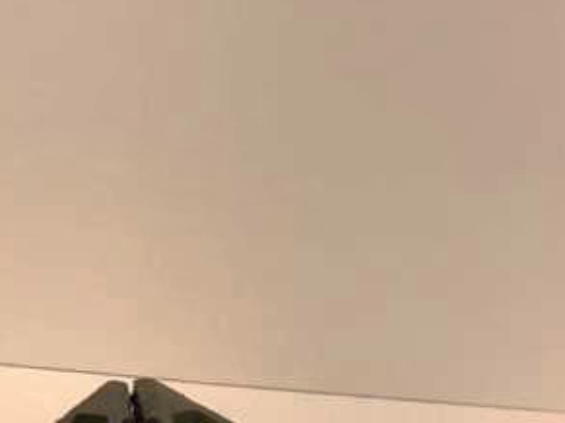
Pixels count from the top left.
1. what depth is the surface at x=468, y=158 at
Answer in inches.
26.1 in
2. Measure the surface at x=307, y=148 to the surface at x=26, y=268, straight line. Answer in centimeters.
27.6 cm
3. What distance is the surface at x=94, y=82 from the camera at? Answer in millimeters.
647 mm
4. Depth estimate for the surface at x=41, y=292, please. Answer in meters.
0.740 m
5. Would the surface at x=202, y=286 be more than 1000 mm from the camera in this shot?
no
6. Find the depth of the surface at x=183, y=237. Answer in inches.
27.7 in
